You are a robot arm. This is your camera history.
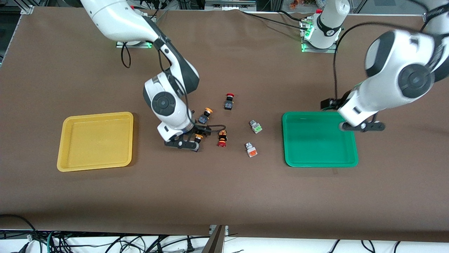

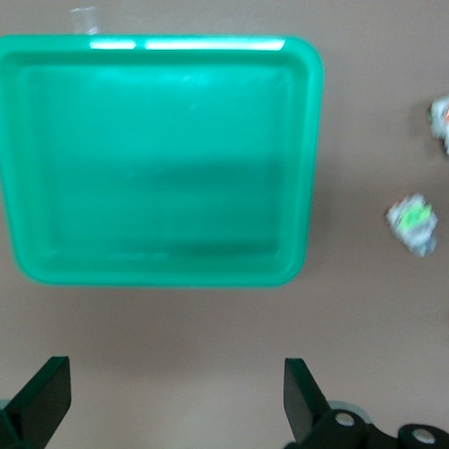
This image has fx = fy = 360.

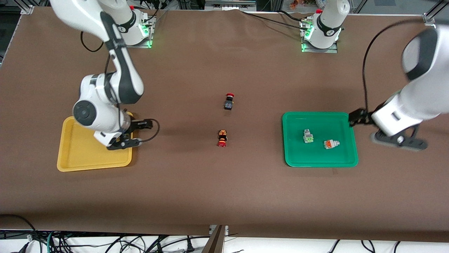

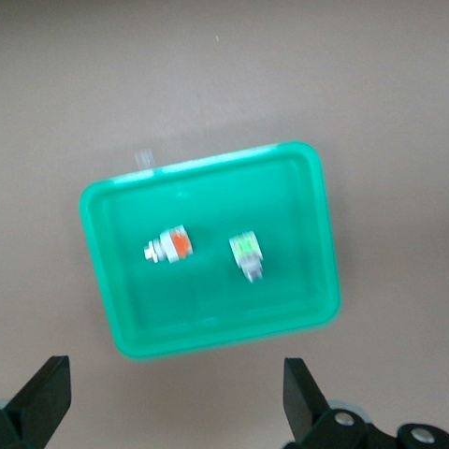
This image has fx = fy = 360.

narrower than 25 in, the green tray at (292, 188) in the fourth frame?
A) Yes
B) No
A
